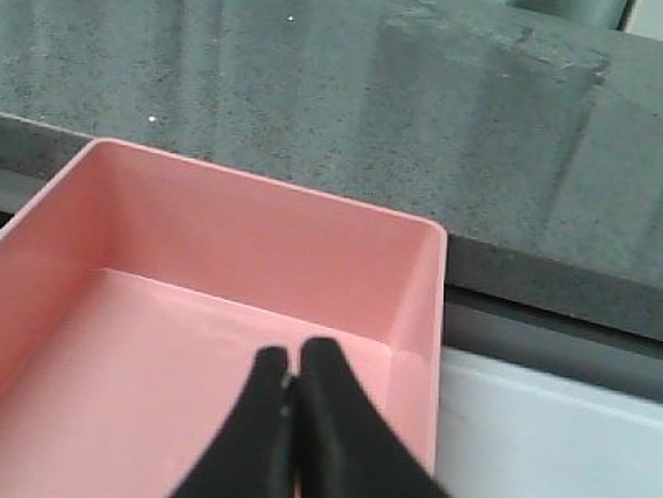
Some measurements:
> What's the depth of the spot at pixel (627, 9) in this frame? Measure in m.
1.092 m, roughly.
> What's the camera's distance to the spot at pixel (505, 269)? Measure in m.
Around 0.547 m.
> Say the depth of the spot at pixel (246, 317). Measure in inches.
Somewhere near 22.2 in.
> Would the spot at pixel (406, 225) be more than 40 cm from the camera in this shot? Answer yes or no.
Yes
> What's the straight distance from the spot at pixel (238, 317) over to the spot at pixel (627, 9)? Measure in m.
I get 0.793 m.
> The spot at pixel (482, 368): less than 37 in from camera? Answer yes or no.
Yes
